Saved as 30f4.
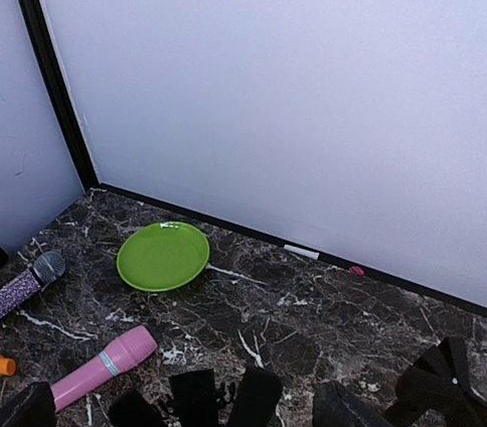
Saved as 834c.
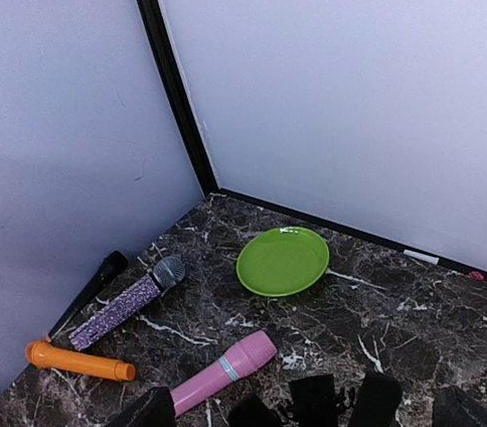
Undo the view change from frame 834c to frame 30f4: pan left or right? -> left
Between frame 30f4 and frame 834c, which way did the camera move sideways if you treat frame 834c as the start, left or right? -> right
